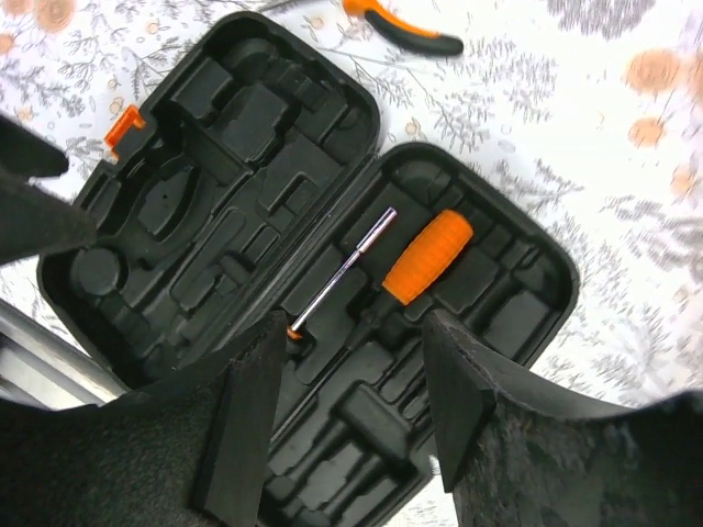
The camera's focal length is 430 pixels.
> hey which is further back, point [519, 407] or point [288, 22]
point [288, 22]
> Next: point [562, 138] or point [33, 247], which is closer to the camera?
point [33, 247]
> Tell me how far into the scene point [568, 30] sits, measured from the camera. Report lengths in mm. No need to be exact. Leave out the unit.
277
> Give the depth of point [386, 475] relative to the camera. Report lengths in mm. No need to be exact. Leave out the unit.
260
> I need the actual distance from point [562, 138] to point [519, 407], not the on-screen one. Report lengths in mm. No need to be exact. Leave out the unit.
256
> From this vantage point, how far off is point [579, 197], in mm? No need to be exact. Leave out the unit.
270
